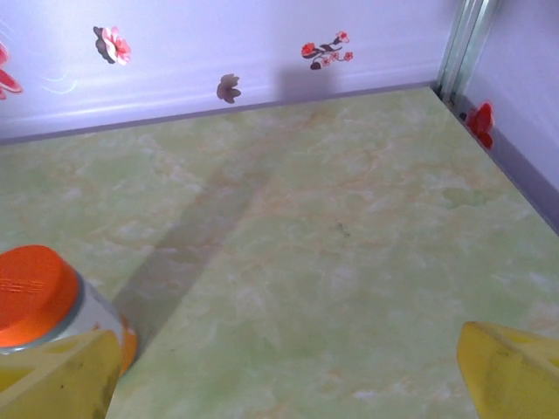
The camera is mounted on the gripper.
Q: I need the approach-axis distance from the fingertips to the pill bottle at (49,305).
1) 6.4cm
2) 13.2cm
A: 1)
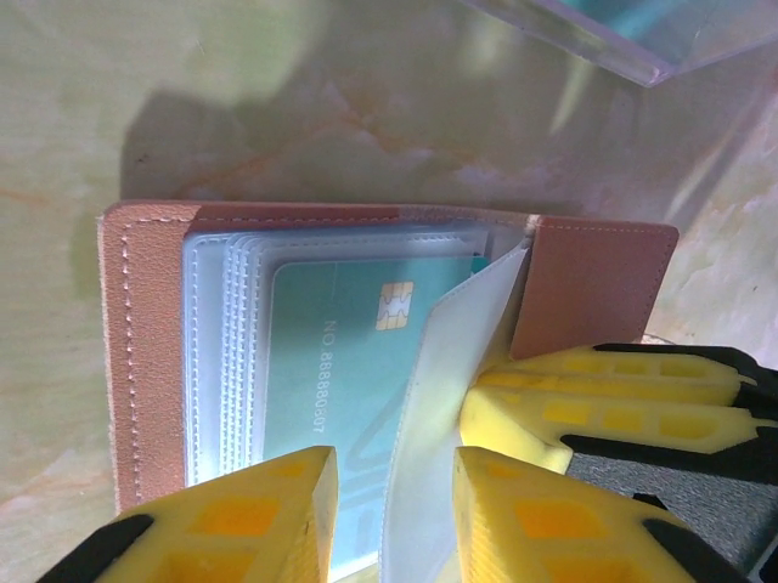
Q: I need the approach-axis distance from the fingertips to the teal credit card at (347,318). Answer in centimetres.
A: 1.4cm.
